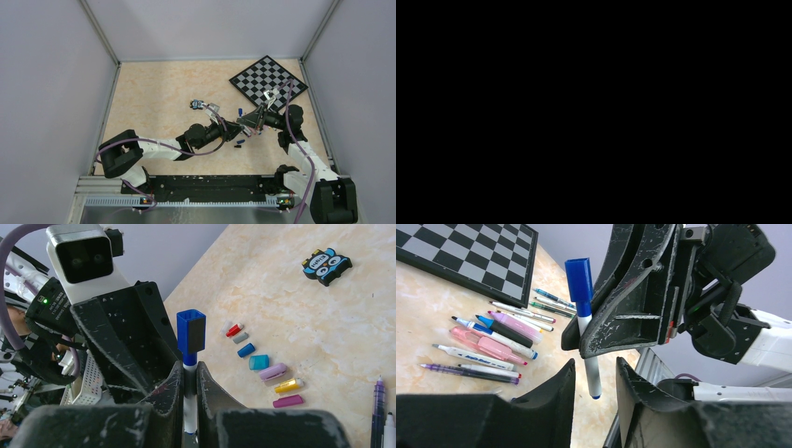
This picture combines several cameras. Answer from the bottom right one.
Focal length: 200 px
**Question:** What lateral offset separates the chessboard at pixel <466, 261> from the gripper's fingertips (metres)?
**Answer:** 0.233 metres left

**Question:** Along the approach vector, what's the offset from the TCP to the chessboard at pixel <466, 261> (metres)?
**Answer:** 0.248 metres

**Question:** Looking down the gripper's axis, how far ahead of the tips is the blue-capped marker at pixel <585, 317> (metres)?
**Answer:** 0.007 metres

